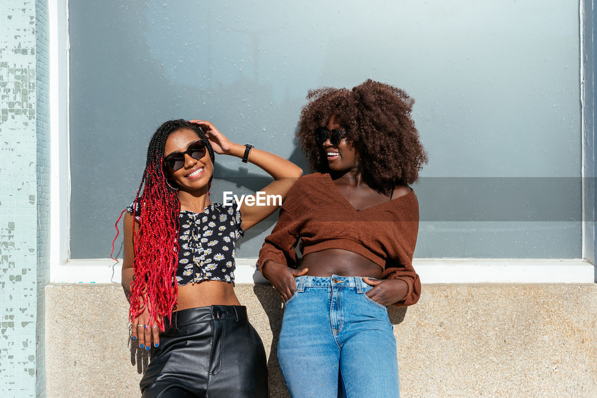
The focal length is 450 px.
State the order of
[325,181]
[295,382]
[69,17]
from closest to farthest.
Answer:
[295,382], [325,181], [69,17]

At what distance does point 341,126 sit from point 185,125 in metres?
1.00

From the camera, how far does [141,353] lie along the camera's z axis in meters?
3.10

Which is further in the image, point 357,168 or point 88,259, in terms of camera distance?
point 88,259

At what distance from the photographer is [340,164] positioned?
9.24 feet

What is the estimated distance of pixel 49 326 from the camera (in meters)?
3.12

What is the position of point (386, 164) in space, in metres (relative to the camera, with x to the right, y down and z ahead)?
(0.55, -0.22, 2.79)

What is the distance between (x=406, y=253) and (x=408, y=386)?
1037 mm

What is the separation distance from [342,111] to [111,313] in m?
2.11

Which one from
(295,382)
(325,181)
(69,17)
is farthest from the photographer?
(69,17)

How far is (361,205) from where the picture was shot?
8.96 ft

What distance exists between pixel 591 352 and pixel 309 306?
2177 mm

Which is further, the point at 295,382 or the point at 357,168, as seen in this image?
the point at 357,168

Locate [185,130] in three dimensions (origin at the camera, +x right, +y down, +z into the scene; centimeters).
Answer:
(-71, -43, 282)

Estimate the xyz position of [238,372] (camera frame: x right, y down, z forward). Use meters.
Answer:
(-0.34, 0.97, 2.50)

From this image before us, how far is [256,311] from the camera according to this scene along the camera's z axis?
3.10m

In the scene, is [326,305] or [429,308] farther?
[429,308]

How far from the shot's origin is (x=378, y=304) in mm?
2477

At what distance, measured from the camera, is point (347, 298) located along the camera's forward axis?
2.42 meters

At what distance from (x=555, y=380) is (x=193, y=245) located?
2.67 metres

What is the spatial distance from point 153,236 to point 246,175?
949 mm

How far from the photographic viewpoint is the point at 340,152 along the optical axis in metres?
2.81

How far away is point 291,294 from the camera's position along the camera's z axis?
101 inches
